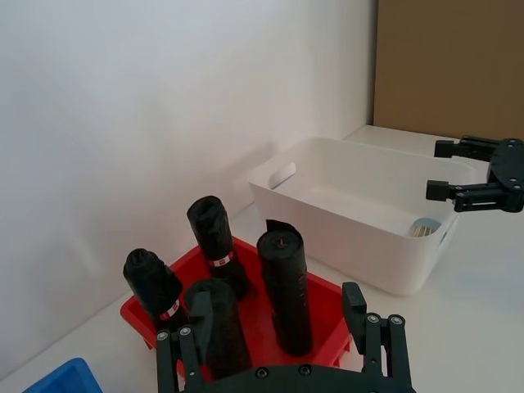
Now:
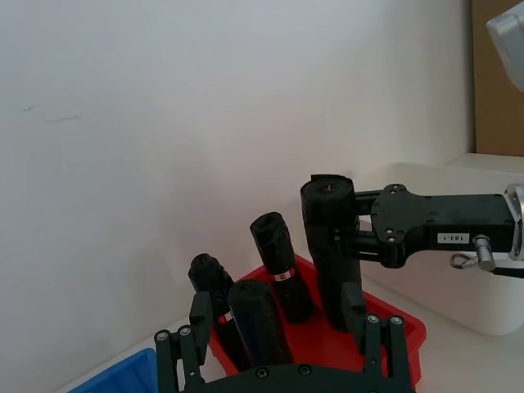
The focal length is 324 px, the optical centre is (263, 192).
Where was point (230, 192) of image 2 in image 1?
[151, 170]
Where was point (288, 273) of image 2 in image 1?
[227, 257]
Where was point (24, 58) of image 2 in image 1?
out of view
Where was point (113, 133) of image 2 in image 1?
out of view
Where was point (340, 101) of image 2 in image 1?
[263, 71]
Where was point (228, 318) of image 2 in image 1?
[170, 313]
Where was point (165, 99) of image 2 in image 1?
[68, 58]
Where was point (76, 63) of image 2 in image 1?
out of view
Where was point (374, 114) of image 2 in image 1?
[293, 86]
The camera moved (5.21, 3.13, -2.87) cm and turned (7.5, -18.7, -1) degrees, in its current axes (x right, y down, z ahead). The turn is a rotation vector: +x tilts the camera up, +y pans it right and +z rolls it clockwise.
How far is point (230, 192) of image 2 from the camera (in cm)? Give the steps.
Match in image 1: (151, 170)
Lens distortion: small
Without the rotation = (151, 170) rotated by (-7.5, 18.7, 1) degrees = (261, 212)
Shift in x = 261 - 230 = 31 px
Pixels from centre = 261 - 263 = -2 px
Depth = (focal length × move right - pixels from centre × move ahead) / shift = (324 × 5.21 - (-2) × (-2.87)) / 31 = (1688.04 - 5.74) / 31 = 1682.3 / 31 = 54.3 cm
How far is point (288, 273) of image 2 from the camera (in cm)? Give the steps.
Match in image 1: (227, 257)
Lens distortion: small
Without the rotation = (227, 257) rotated by (-7.5, 18.7, 1) degrees = (333, 305)
Shift in x = 333 - 288 = 45 px
Pixels from centre = 333 - 263 = 70 px
Depth = (focal length × move right - pixels from centre × move ahead) / shift = (324 × 5.21 - 70 × (-2.87)) / 45 = (1688.04 - (-200.9)) / 45 = 1888.94 / 45 = 42.0 cm
